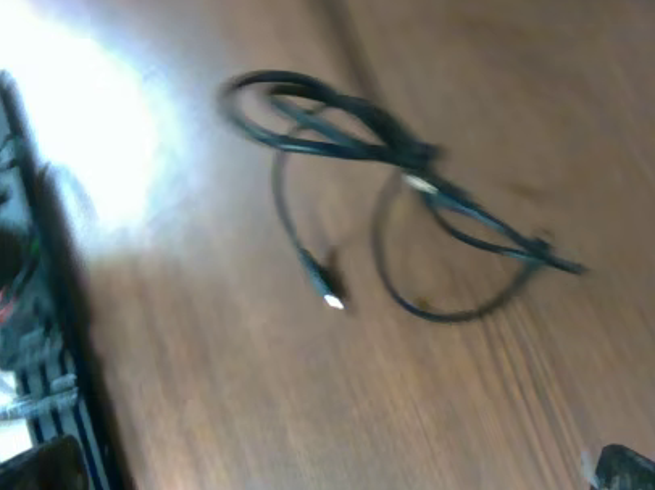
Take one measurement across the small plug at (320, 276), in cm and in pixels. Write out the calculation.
Physical size ≈ 5.9 cm
Endpoints: (300, 252), (344, 305)
Apparent size = √((344 − 300)² + (305 − 252)²) = 69 px
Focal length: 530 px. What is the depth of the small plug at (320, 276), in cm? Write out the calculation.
Distance = focal length × physical size / apparent size = 530 × 5.9 / 69 = 45.3 cm
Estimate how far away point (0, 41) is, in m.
0.546
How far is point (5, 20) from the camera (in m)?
0.549
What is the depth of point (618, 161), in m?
0.409
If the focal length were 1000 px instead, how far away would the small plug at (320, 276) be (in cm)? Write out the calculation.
Distance = focal length × physical size / apparent size = 1000 × 5.9 / 69 = 85.5 cm
